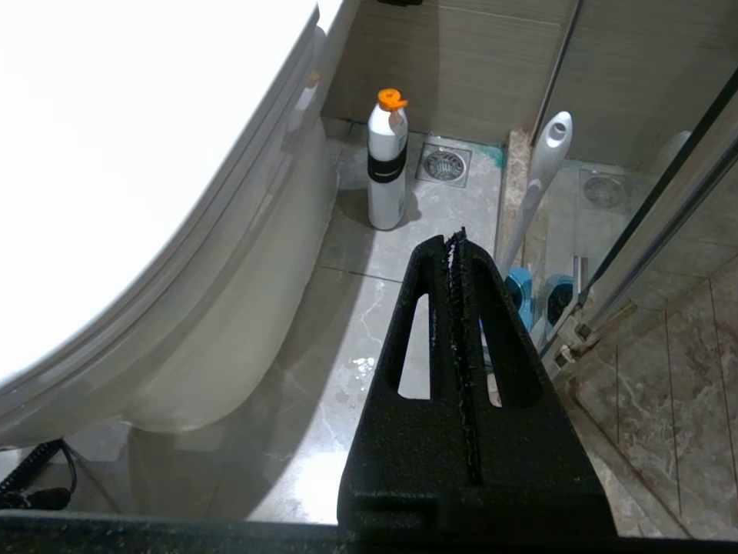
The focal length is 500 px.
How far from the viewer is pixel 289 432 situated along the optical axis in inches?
28.52

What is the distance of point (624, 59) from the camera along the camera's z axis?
0.735m

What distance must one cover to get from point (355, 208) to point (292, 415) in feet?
1.283

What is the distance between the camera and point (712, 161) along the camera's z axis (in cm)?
26.6

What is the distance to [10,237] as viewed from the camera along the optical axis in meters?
0.350

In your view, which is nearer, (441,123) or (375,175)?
(375,175)

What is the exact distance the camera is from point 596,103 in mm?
793

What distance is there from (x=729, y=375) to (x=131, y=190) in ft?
2.775

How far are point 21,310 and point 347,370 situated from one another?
49.8 cm

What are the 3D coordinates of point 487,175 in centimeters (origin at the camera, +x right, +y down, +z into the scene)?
(23.3, -20.3, 97.8)

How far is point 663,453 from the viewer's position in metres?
0.667

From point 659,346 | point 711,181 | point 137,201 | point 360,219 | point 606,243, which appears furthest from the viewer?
point 360,219

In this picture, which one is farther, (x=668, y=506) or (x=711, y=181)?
(x=668, y=506)

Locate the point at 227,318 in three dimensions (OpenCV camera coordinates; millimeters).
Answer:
(-176, 51, 630)

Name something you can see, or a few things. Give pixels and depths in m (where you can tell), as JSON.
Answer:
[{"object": "brush handle", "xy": [540, 178], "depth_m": 0.452}, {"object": "bowl", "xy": [229, 292]}, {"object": "orange cap", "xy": [390, 100], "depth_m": 0.684}]

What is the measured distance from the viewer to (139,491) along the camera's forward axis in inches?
27.15

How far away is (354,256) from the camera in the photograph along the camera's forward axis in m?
0.875

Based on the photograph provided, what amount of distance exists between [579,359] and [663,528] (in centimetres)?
32.9
